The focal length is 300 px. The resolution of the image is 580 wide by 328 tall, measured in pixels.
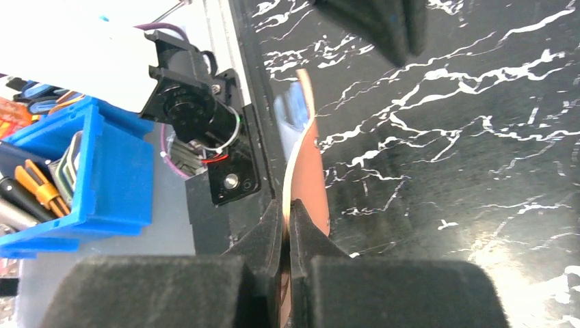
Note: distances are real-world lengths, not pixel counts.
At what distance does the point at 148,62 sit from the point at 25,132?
287 millimetres

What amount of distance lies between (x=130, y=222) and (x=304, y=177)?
0.327 meters

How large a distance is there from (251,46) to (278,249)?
42.0cm

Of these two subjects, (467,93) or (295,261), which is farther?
(467,93)

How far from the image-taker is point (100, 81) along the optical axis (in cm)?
25.2

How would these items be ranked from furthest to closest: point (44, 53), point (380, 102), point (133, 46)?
point (380, 102) > point (133, 46) > point (44, 53)

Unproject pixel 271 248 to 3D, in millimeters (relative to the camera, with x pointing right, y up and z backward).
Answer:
(-6, -23, -85)

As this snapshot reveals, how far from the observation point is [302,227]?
103 mm

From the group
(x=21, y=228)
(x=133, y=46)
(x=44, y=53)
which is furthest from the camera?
(x=21, y=228)

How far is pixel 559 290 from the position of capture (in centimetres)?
22.9

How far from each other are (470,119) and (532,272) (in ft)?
0.474

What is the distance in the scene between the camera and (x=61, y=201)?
15.42 inches

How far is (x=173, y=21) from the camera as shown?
552 mm

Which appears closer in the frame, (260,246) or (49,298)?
(260,246)

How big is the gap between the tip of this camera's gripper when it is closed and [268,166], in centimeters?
22.8

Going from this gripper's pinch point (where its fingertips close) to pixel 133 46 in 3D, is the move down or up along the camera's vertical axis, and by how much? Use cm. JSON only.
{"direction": "up", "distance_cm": 12.7}

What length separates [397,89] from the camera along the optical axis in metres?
0.331

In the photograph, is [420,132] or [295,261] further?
[420,132]

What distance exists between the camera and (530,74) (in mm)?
281

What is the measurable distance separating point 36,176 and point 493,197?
1.739ft

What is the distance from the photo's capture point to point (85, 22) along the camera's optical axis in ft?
0.788

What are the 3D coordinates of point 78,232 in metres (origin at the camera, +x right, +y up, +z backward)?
(-0.277, -0.086, -0.383)

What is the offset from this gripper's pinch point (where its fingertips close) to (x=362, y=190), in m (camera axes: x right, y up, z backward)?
(0.078, -0.006, -0.165)

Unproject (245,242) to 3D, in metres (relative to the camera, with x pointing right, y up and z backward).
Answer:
(-0.014, -0.023, -0.091)

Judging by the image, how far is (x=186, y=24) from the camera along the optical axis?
53.2cm

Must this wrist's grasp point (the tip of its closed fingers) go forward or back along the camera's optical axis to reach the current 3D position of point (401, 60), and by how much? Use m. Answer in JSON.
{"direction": "forward", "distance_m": 0.059}

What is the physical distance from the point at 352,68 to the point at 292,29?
0.400 feet
